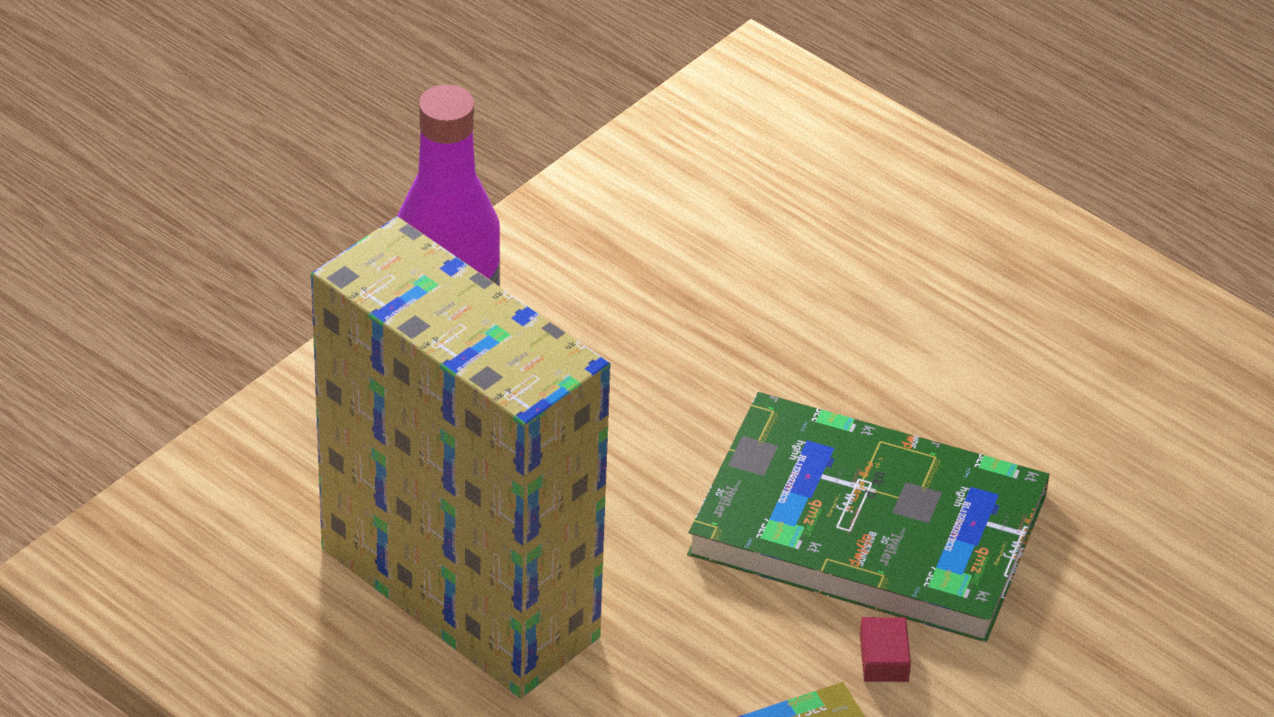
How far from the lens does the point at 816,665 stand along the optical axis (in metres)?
2.131

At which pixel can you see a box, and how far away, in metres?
[460, 454], 2.016 metres

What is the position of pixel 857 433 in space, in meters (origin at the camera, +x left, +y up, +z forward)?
(-0.128, -0.044, 2.233)

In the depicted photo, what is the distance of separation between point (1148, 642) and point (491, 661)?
36.9 centimetres

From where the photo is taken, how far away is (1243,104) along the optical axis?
369.4 cm

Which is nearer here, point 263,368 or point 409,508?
point 409,508

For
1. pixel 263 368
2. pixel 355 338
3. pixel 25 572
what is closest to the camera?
pixel 355 338

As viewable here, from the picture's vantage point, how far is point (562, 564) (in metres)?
2.063

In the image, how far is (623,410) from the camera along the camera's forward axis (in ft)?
7.439

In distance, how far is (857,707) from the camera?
209.2 centimetres

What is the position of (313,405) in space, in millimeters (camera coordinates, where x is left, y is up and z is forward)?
(191, -28, 2263)

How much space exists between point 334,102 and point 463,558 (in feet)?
5.361

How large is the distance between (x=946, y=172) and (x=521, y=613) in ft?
1.700

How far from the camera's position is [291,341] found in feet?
11.226

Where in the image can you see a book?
[869, 516]

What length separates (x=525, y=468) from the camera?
197.8cm

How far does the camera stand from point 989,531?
2181 millimetres

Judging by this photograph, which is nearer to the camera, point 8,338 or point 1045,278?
point 1045,278

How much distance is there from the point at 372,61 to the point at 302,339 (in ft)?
1.271
